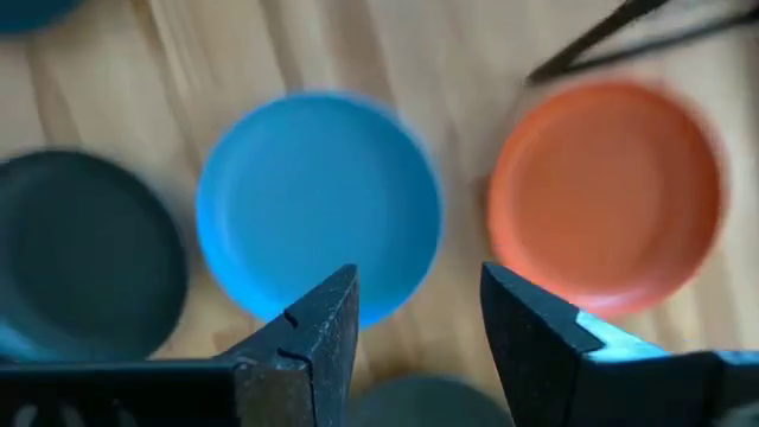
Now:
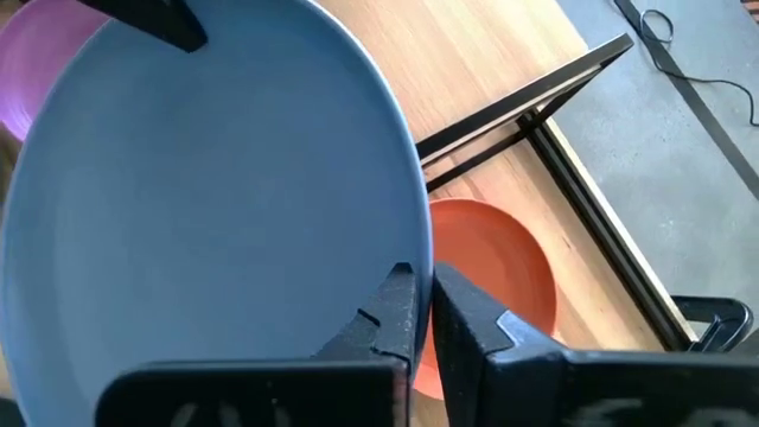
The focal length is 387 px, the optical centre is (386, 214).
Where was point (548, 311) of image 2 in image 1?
[699, 248]
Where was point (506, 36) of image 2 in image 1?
out of view
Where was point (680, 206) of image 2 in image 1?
out of view
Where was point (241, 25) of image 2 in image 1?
out of view
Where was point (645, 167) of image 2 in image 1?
out of view
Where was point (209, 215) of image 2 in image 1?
out of view
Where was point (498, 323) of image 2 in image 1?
on the gripper
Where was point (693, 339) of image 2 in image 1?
out of view
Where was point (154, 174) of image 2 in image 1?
out of view
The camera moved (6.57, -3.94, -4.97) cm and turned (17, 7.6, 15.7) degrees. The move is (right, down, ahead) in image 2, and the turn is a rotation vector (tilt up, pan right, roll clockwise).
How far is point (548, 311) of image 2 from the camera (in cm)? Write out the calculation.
Same point in image 1: (699, 248)
Lens distortion: small
Corrected for the turn = (699, 248) rotated by (-17, -7.6, -15.7) degrees = (644, 282)
Shift in x = 644 - 548 = 96 px
Pixels from centre = 644 - 386 = 258 px
Depth = (focal length * move right - pixels from centre * move ahead) / shift = (387 * 6.57 - 258 * (-4.97)) / 96 = (2542.59 - (-1282.26)) / 96 = 3824.85 / 96 = 39.8 cm
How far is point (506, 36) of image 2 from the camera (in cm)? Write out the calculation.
Same point in image 1: out of view, so can't triangulate
Estimated depth ≈ 30.4 cm
